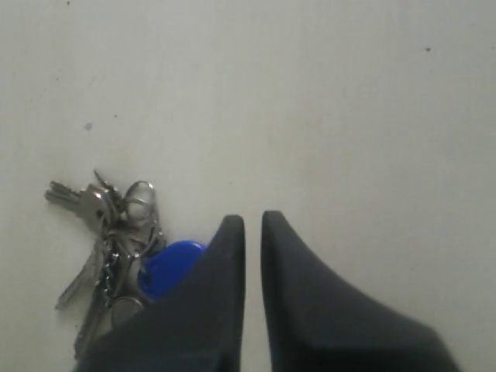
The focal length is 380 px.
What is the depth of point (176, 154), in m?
0.179
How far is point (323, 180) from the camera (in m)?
0.151
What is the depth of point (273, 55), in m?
0.166
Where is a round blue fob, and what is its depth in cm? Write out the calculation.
Pixel: (167, 266)
Endpoints: (142, 291), (192, 241)
Size in pixels = √((192 - 142)² + (291 - 241)²) = 71 px
True size ≈ 3.3 cm
Distance = focal length · true size / size in pixels = 380 · 3.3 / 71 = 17.7 cm
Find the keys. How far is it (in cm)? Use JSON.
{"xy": [105, 241], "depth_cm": 18.1}
